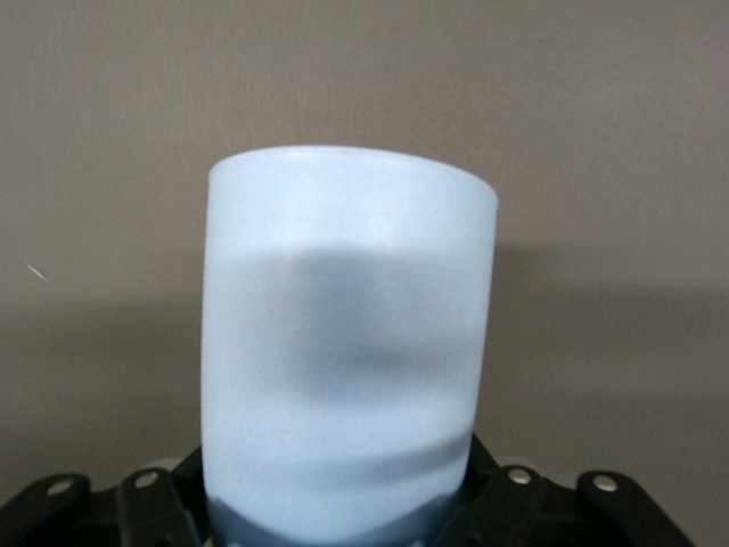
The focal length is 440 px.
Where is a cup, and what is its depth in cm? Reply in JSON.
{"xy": [350, 255], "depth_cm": 8.0}
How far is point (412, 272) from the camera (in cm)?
8.5
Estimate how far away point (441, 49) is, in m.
0.213
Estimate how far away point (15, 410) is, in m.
0.278
